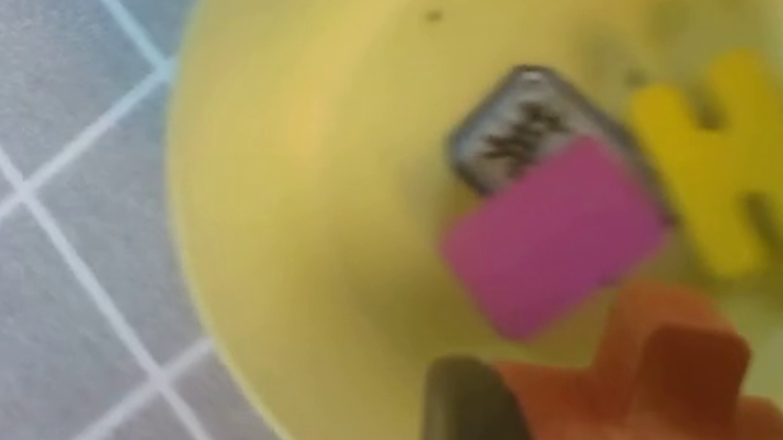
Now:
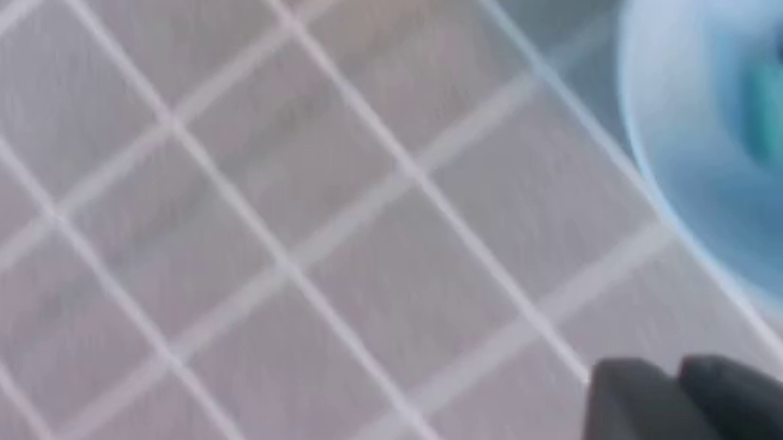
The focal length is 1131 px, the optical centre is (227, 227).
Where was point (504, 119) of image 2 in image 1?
out of view
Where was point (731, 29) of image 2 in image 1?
out of view
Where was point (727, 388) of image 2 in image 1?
on the gripper
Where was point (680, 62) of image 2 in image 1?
out of view
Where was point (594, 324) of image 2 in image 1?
out of view
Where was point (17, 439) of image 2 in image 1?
out of view
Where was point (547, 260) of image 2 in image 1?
out of view
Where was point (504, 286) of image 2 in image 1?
out of view
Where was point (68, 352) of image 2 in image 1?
out of view
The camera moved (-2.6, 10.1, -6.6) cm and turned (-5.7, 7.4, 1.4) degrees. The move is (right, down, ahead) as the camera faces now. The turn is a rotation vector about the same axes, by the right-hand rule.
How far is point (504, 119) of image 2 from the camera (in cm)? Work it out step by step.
Same point in image 1: out of view, so can't triangulate
Depth by eye ≈ 28.1 cm
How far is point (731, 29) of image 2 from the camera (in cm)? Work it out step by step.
Same point in image 1: out of view, so can't triangulate
Depth by eye ≈ 26.6 cm
